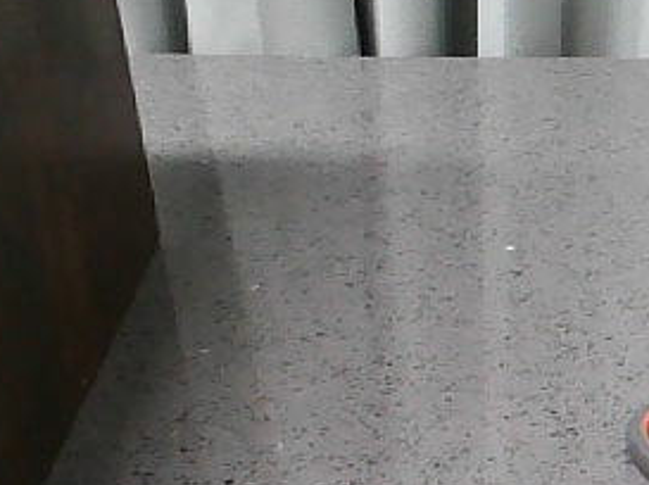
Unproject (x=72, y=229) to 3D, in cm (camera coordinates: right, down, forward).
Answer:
(-9.2, -0.4, 44.9)

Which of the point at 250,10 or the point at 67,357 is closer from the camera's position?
the point at 67,357

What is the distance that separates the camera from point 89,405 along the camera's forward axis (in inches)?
17.95

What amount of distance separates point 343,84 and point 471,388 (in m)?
0.32

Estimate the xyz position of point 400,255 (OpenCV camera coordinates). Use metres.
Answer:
(0.035, 0.006, 0.539)

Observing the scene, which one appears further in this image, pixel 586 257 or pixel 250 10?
pixel 250 10

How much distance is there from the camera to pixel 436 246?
21.48 inches

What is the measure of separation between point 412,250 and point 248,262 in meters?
0.08

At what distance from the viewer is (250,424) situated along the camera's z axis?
1.437 feet

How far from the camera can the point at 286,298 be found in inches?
20.22

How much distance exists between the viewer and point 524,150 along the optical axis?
0.63 meters

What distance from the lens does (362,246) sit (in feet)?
1.81

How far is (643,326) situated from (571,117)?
0.21 m

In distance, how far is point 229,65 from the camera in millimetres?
759

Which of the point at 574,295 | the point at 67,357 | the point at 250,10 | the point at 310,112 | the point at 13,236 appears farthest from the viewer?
the point at 250,10

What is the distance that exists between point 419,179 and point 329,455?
0.22m

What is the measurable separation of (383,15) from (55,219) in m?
0.37

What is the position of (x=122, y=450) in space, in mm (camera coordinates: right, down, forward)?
(-73, 76, 431)

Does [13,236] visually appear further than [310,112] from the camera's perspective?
No

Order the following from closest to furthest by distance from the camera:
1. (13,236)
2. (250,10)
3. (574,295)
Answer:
(13,236) → (574,295) → (250,10)

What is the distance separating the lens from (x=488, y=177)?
0.60 m

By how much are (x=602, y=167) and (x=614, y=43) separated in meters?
0.18

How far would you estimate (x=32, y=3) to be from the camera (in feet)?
1.35
